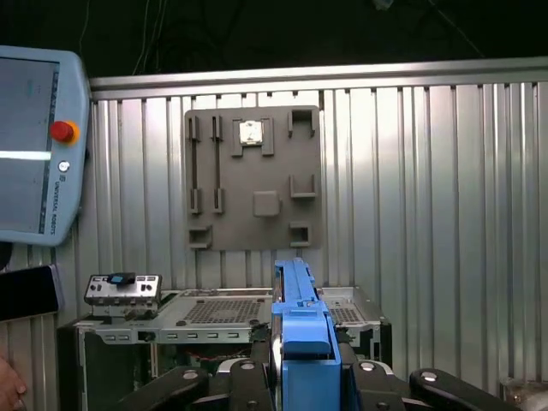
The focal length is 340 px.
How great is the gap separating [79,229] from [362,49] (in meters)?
1.217

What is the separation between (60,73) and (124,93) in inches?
3.55

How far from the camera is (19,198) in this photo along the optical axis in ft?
1.677

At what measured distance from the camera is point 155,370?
0.502 m

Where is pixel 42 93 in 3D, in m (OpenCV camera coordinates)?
(-0.347, -0.174, 0.502)

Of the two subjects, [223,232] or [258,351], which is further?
[223,232]

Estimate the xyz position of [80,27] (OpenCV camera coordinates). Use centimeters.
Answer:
(-81.6, -76.9, 141.5)

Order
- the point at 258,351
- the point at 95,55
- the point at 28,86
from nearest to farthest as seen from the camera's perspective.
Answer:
the point at 258,351
the point at 28,86
the point at 95,55

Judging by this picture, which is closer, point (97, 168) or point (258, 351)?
point (258, 351)

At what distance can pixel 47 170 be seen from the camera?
0.506m

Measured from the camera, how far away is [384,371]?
0.364ft

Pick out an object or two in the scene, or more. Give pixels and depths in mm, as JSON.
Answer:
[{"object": "teach pendant", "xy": [38, 142], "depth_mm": 506}]

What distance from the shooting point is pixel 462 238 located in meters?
0.510

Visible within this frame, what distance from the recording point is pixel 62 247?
21.39 inches

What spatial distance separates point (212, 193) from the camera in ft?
1.691

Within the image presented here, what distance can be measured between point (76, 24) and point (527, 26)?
5.961 feet

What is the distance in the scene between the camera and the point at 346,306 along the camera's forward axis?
0.465 metres

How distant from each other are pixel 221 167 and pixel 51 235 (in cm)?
27.5
